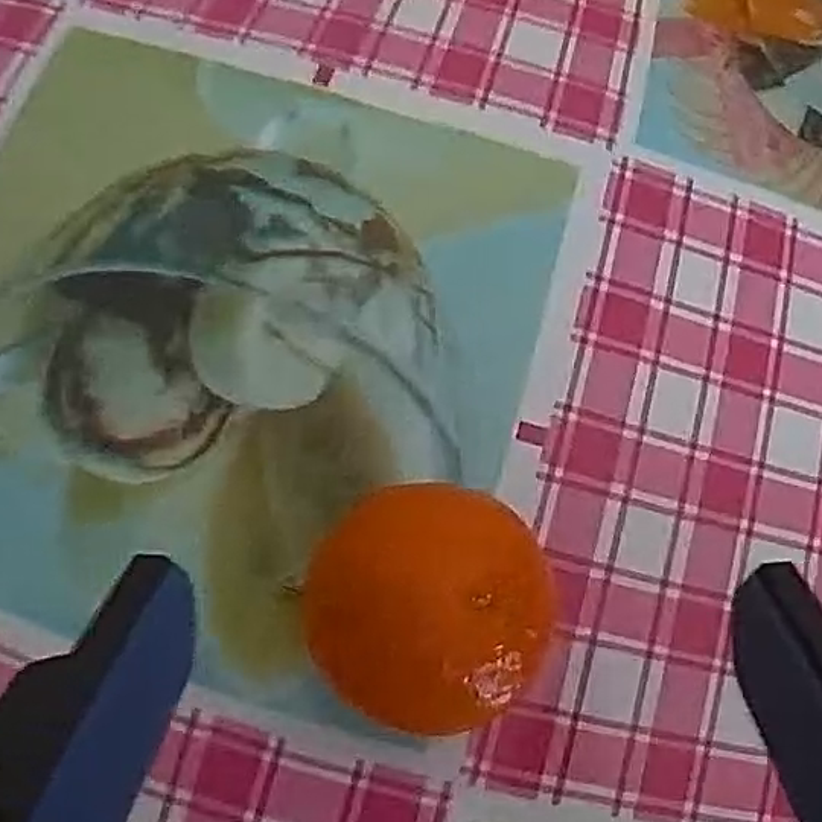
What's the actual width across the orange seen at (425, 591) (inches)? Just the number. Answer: 1.4
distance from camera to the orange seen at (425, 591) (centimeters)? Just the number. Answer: 12.4
